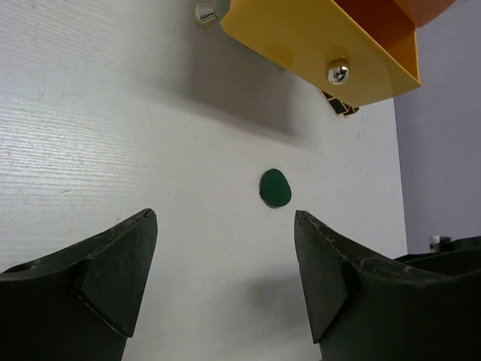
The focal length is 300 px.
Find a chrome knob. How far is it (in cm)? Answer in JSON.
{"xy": [338, 71], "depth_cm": 27.2}
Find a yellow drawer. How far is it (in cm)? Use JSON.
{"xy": [304, 35], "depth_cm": 24.2}
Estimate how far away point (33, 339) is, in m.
0.064
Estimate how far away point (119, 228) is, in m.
0.114
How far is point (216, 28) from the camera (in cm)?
36.6
